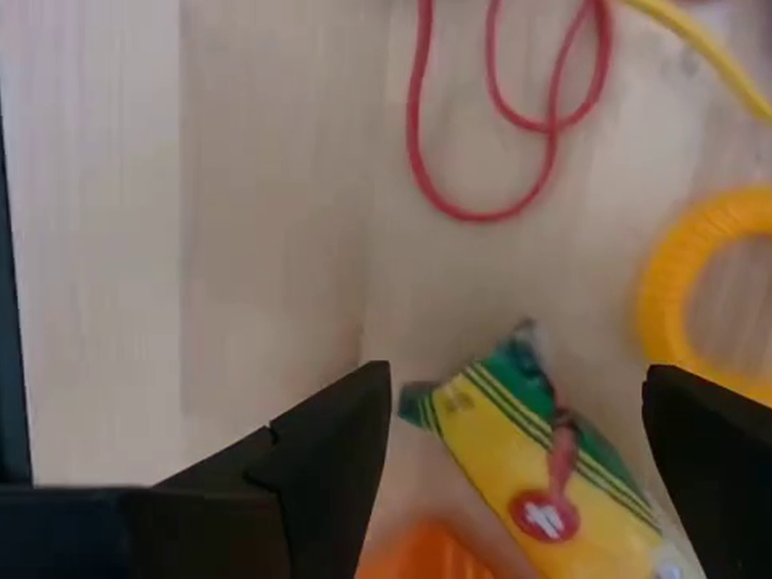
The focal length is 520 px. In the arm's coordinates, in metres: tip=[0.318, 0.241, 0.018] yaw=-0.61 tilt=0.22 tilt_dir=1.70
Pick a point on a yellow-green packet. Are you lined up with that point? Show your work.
Yellow-green packet: pixel (555, 470)
Where the gripper would land: (514, 381)
Offset right in the image ~ 0.009 m
Offset up in the image ~ -0.012 m
Image right, in the arm's axes = (cos(yaw), sin(yaw)) = (cos(-0.61), sin(-0.61)) = (0.820, -0.573)
Image up, in the arm's axes = (-sin(yaw), cos(yaw)) = (0.573, 0.820)
Move = offset right * image right + offset up * image up = 0.009 * (0.820, -0.573) + (-0.012) * (0.573, 0.820) = (0.001, -0.015) m
Target = tip + move = (0.318, 0.241) + (0.001, -0.015) = (0.319, 0.226) m
Length of the move = sqrt(0.001**2 + (-0.015)**2) = 0.015 m
Lined up (within 0.02 m)? 0.015 < 0.02, so yes
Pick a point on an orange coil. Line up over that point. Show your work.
Orange coil: pixel (759, 298)
Where the gripper would land: (514, 381)
Offset right in the image ~ 0.051 m
Offset up in the image ~ 0.017 m
Image right, in the arm's axes = (cos(yaw), sin(yaw)) = (cos(-0.61), sin(-0.61)) = (0.820, -0.573)
Image up, in the arm's axes = (-sin(yaw), cos(yaw)) = (0.573, 0.820)
Move = offset right * image right + offset up * image up = 0.051 * (0.820, -0.573) + 0.017 * (0.573, 0.820) = (0.052, -0.015) m
Target = tip + move = (0.318, 0.241) + (0.052, -0.015) = (0.370, 0.226) m
Length of the move = sqrt(0.052**2 + (-0.015)**2) = 0.054 m
Lined up to begin with (within 0.02 m)? 0.054 >= 0.02, so no
